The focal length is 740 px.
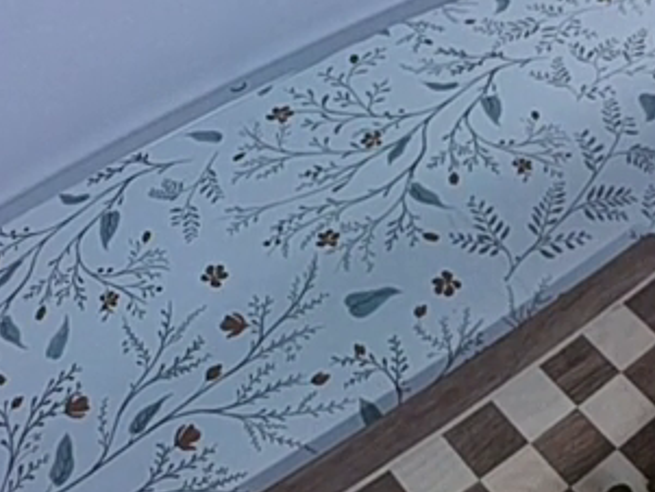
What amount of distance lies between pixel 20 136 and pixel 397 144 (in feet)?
0.925

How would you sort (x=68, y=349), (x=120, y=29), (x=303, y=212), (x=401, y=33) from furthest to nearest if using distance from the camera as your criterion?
1. (x=401, y=33)
2. (x=120, y=29)
3. (x=303, y=212)
4. (x=68, y=349)

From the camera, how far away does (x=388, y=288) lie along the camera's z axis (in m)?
0.435

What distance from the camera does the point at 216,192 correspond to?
50.2 cm

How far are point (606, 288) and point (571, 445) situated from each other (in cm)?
9.5

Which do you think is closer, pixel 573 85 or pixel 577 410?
pixel 577 410

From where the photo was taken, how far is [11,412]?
0.418 m

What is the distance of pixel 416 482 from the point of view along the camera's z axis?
335 millimetres

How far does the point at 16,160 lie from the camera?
0.538 metres

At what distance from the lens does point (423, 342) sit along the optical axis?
0.408 m

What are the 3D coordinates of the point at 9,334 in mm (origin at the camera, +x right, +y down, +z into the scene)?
(-208, 58, 455)

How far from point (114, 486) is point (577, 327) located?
263mm

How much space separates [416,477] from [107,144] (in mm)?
373

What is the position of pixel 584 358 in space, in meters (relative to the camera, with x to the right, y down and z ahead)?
(0.130, 0.058, 0.360)

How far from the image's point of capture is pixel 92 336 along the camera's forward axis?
1.459ft

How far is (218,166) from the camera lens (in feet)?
1.701

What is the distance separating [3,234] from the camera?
0.509m

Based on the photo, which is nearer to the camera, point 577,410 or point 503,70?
point 577,410

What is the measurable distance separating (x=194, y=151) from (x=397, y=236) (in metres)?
0.170

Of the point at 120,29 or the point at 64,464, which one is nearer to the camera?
the point at 64,464

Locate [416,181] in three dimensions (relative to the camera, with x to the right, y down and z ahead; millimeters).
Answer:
(58, -42, 483)

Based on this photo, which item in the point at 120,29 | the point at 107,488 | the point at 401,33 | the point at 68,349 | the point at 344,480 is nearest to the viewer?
the point at 344,480

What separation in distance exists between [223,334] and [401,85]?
235mm
